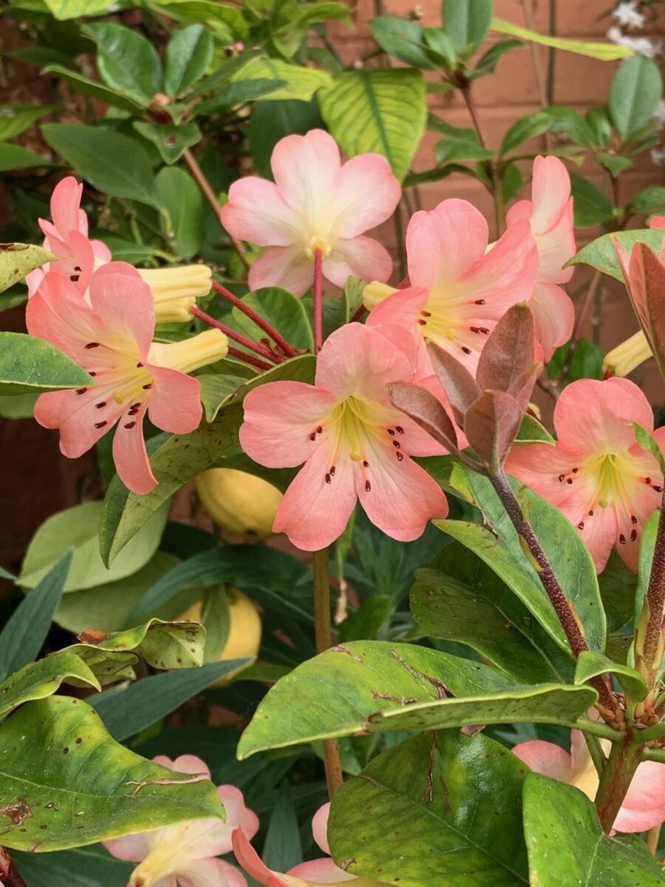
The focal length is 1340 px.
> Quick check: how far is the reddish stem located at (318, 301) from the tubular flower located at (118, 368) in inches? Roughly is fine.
~3 inches
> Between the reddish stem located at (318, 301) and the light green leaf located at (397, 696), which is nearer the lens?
Pretty sure it's the light green leaf.
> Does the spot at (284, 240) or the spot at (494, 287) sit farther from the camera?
the spot at (284, 240)
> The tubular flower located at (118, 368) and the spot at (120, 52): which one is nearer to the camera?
The nearer one is the tubular flower located at (118, 368).
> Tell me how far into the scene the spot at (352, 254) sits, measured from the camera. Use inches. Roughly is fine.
Around 19 inches.
